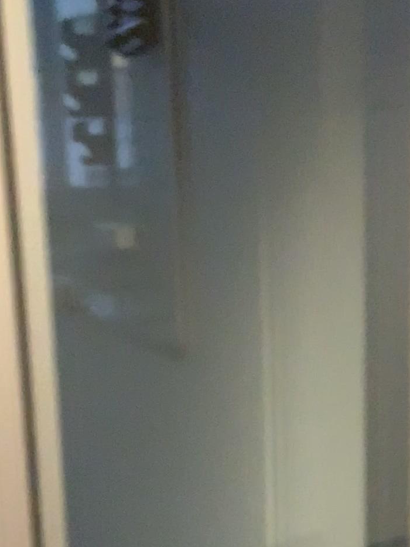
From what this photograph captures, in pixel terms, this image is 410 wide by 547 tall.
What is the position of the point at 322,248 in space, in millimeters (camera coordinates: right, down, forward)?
(164, -35, 1321)

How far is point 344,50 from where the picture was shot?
4.03 feet

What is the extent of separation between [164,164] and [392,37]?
0.71 meters

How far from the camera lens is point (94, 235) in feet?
6.69

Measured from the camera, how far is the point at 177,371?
1766 millimetres

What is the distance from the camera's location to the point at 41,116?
219 centimetres

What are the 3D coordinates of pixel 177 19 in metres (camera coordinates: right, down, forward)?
(-0.05, -0.43, 1.64)

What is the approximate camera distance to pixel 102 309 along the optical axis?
2046mm

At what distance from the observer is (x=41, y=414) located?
86cm

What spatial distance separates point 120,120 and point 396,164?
88cm

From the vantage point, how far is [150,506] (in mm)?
1964

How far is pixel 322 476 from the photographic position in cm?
137

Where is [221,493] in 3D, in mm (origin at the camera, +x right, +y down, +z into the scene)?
(29, 391, 1668)

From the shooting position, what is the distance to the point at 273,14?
1373mm
